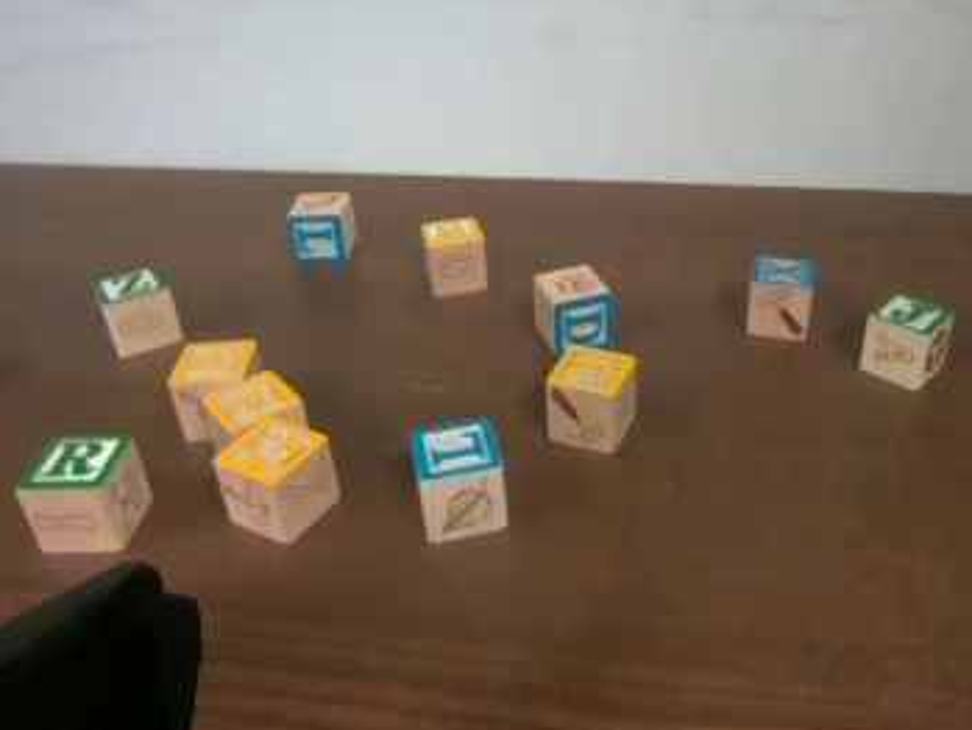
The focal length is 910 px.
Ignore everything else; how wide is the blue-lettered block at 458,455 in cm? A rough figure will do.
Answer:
3
